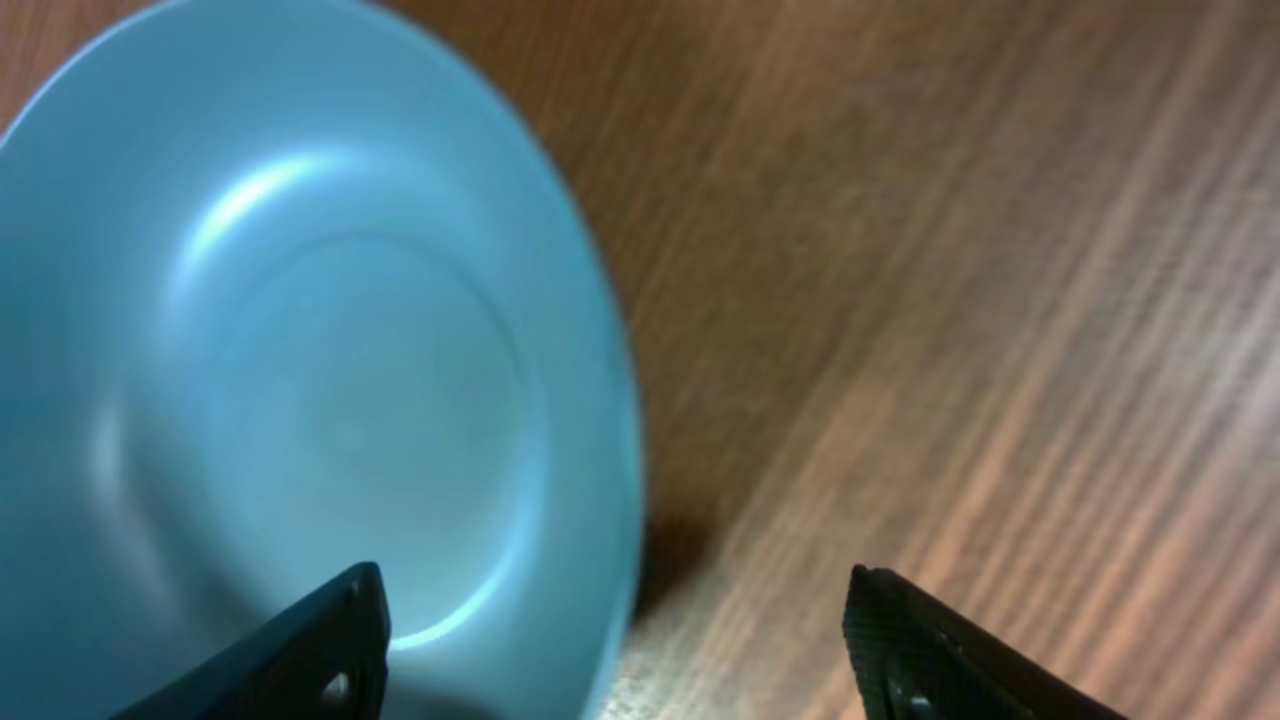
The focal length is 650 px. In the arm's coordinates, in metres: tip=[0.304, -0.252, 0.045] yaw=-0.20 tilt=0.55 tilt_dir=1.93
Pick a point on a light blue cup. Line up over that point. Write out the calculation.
Light blue cup: pixel (317, 387)
Where the gripper would land: (710, 517)
Error right in the image ≈ -0.115 m
Error up in the image ≈ 0.028 m
Image right, in the arm's axes = (cos(yaw), sin(yaw)) = (cos(-0.20), sin(-0.20)) = (0.980, -0.199)
Image up, in the arm's axes = (-sin(yaw), cos(yaw)) = (0.199, 0.980)
Move = error right × image right + error up × image up = -0.115 × (0.980, -0.199) + 0.028 × (0.199, 0.980) = (-0.107, 0.050) m
New position = tip + move = (0.304, -0.252) + (-0.107, 0.050) = (0.197, -0.202) m
Distance to move = √((-0.107)² + 0.050²) = 0.118 m
Lined up already (within 0.02 m)? 0.118 ≥ 0.02, so no
